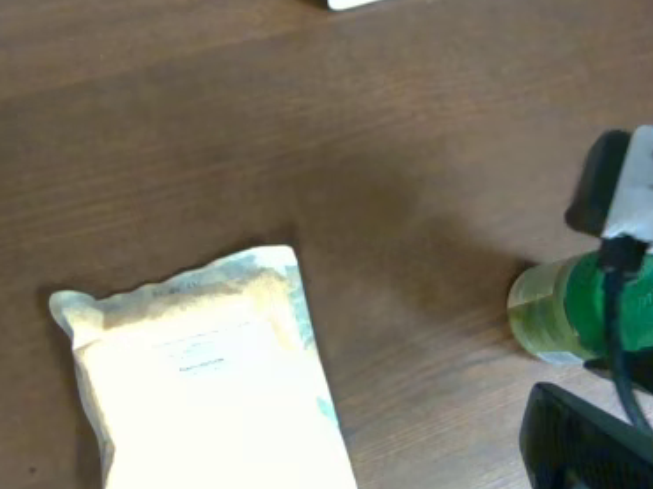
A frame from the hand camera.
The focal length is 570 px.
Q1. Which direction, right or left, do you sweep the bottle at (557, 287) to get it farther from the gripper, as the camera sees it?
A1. right

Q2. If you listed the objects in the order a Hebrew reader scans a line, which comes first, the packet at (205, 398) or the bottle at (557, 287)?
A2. the bottle

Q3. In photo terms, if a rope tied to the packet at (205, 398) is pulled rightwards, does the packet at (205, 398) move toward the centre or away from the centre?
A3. toward the centre

